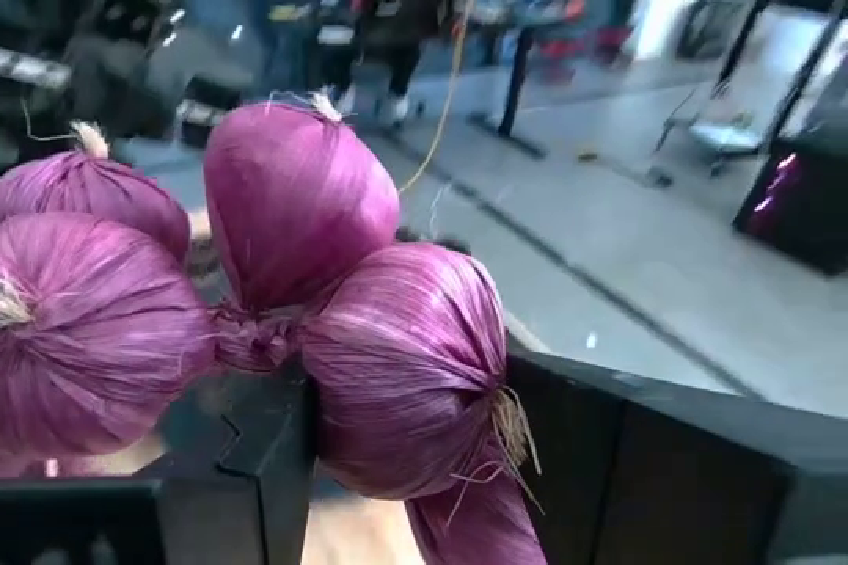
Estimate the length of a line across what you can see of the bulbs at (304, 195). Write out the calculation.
True size ≈ 3.9 cm
Endpoints: (211, 221), (386, 173)
Apparent size = √((386 - 211)² + (221 - 173)²) = 181 px
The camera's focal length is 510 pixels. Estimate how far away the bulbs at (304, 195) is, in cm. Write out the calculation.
Depth = focal length · true size / apparent size = 510 · 3.9 / 181 = 11.0 cm
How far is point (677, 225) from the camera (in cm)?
250.9
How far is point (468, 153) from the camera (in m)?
3.159
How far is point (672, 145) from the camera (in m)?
3.315
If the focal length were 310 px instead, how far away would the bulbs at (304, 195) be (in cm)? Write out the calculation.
Depth = focal length · true size / apparent size = 310 · 3.9 / 181 = 6.7 cm
